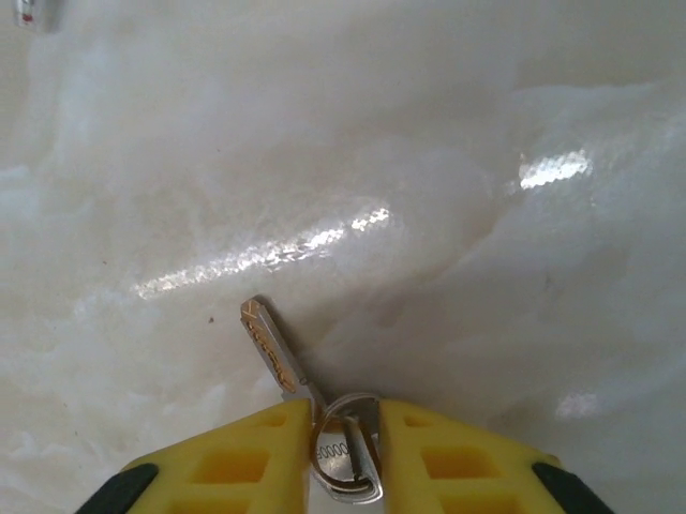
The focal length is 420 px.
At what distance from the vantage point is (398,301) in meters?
0.09

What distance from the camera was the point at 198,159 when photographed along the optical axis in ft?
0.30

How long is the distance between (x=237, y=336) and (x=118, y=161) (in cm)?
5.0

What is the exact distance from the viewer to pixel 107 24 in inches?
3.56

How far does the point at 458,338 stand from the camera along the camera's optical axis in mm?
90

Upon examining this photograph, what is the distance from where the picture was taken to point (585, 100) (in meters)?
0.07

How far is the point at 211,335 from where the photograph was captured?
4.04 inches

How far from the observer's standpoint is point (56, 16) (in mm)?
93

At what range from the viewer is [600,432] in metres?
0.09

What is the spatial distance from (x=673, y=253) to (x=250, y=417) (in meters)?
0.09

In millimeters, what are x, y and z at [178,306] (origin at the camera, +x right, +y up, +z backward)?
(-40, -11, -103)

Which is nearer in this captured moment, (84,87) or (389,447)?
(389,447)

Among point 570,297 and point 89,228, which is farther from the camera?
point 89,228

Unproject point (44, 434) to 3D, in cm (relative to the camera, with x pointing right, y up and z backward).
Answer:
(-8.8, -5.1, -12.3)

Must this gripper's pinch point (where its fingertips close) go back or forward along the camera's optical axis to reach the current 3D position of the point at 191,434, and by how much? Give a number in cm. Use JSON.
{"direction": "forward", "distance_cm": 1.8}

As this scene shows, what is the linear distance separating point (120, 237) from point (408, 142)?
0.236ft

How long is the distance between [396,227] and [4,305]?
11.0 cm

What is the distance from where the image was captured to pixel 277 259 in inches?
3.72

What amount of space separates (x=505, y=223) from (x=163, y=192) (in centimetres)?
7.5

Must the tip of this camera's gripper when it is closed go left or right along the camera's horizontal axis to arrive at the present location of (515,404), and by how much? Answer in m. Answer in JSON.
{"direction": "right", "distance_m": 0.036}

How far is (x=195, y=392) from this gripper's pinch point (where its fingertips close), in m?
0.04

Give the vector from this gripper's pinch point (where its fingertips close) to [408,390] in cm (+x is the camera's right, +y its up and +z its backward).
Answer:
(1.4, 0.6, -0.1)

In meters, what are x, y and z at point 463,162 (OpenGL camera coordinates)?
(0.023, 0.019, -0.081)

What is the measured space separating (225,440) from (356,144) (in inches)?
2.38

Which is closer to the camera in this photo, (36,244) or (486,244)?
(486,244)
